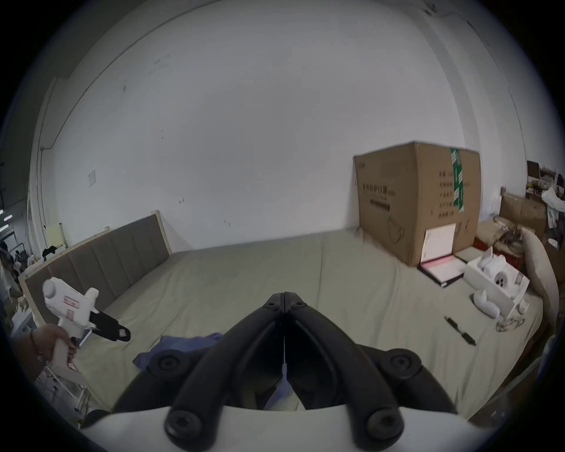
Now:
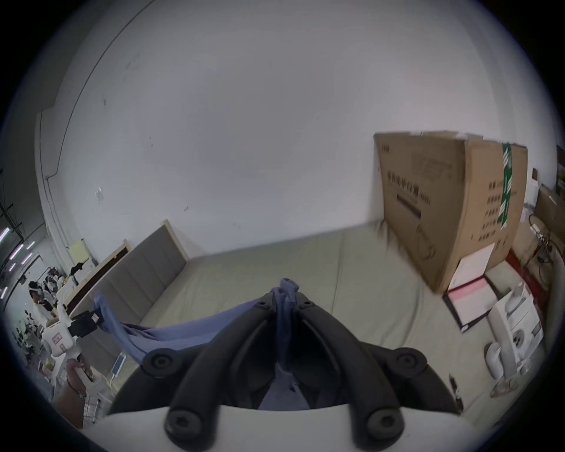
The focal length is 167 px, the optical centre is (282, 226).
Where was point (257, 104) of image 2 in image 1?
[264, 119]
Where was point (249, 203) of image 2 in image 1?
[243, 202]
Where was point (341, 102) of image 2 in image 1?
[330, 127]
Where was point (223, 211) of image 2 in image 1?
[217, 207]
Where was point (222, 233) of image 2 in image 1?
[211, 230]
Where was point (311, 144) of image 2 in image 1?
[302, 157]
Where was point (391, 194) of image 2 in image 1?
[365, 201]
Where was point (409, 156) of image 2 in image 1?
[379, 165]
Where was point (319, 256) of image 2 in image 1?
[303, 249]
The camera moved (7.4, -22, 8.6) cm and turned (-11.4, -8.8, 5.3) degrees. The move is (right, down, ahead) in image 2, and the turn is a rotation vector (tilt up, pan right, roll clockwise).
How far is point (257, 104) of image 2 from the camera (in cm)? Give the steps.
In image 1: (264, 119)
Lens distortion: too large to triangulate
Depth by eye ~ 71.3 cm
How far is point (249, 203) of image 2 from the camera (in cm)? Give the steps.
In image 1: (243, 202)
Lens distortion: small
With the camera's turn undone = (243, 202) rotated by (11.4, 8.8, -5.3) degrees = (265, 170)
Parallax in y = 170 - 203 = -33 px
Pixels from centre = 170 - 226 = -56 px
Depth = (focal length * move down - pixels from centre * move ahead) / parallax = (167 * (-22) - (-56) * 8.6) / (-33) = (-3674 - (-481.6)) / (-33) = -3192.4 / (-33) = 96.7 cm
